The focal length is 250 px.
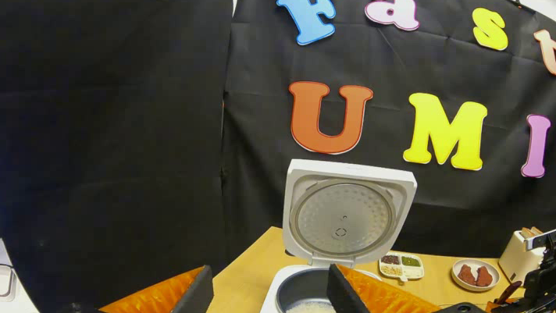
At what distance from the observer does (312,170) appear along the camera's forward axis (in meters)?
0.405

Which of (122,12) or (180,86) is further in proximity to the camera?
(180,86)

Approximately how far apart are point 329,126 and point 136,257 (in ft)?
3.050

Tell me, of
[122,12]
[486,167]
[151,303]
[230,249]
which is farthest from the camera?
[230,249]

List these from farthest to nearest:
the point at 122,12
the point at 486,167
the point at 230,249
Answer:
the point at 230,249, the point at 486,167, the point at 122,12

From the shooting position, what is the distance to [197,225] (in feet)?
3.231

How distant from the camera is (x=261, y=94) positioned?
990 millimetres

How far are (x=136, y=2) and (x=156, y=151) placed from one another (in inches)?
22.93

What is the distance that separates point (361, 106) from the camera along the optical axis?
903 millimetres

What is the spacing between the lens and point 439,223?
82.1 cm

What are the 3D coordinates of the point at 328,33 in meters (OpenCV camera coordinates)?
(0.204, -0.572, 0.896)

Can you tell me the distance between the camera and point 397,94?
84.7cm

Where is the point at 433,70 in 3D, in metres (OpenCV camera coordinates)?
(0.602, -0.383, 0.778)

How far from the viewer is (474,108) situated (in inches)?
28.74

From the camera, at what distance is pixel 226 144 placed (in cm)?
105.0

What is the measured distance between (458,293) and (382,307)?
708 mm

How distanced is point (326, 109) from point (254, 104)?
294 mm

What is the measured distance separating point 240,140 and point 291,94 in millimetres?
300

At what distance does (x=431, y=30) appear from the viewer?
74.4 cm

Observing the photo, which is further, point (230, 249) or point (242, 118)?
point (230, 249)

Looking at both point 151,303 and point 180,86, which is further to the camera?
point 180,86

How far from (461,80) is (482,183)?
471 mm

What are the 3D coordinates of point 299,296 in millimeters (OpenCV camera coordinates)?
(45, 335, 450)
